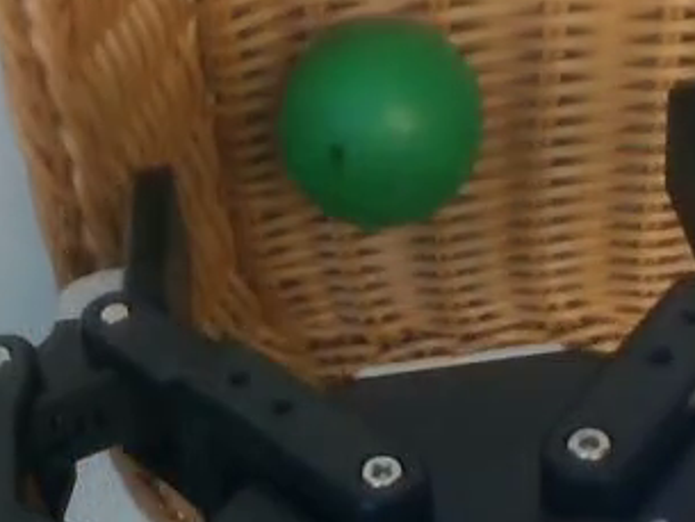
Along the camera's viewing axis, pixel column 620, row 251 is 34.6 centimetres out.
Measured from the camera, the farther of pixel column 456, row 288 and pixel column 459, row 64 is pixel column 456, row 288.
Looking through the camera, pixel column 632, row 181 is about 33.2 centimetres away.
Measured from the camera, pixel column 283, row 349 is 35.9 centimetres away.
